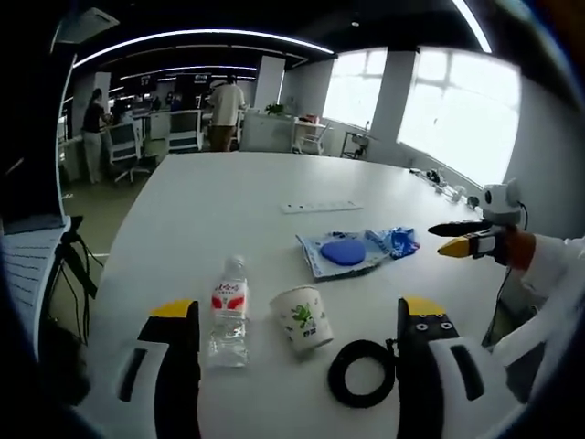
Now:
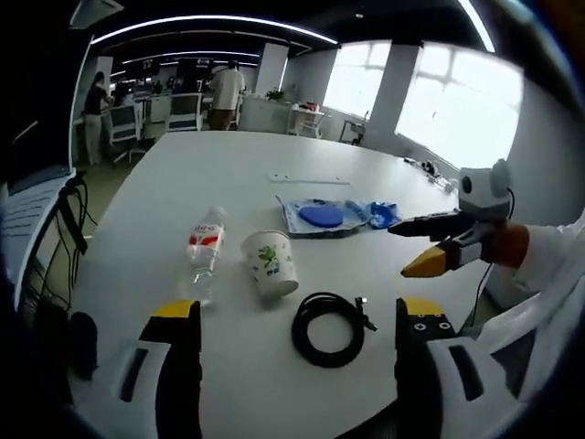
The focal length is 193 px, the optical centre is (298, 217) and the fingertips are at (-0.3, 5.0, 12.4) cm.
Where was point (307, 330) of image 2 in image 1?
[343, 377]
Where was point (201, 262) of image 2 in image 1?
[231, 328]
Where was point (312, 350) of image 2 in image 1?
[348, 395]
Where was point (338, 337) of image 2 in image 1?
[371, 379]
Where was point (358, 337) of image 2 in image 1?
[390, 376]
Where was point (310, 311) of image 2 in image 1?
[345, 359]
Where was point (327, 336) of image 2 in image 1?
[361, 379]
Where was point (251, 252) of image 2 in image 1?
[284, 312]
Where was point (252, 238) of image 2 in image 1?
[283, 296]
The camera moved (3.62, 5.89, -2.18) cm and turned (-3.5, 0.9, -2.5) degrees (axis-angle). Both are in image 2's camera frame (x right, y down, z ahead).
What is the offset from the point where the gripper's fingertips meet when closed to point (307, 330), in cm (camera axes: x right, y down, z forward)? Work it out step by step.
Same point in image 1: (343, 377)
Lens distortion: too large to triangulate
Depth by eye ≈ 22.7 cm
Right of the camera ≈ 1.3 cm
Down from the camera ≈ 15.2 cm
Offset = (right, down, depth) − fingertips = (1.3, 15.2, 22.7) − (-0.3, 5.0, 12.4) = (1.6, 10.2, 10.3) cm
Between the fingers? no
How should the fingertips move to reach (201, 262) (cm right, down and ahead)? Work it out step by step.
Same point in image 1: (231, 328)
Lens distortion: too large to triangulate
Depth by eye ≈ 22.2 cm
Right of the camera ≈ -12.5 cm
Down from the camera ≈ 5.8 cm
Offset = (right, down, depth) − fingertips = (-12.5, 5.8, 22.2) − (-0.3, 5.0, 12.4) = (-12.2, 0.8, 9.8) cm
Between the fingers? no
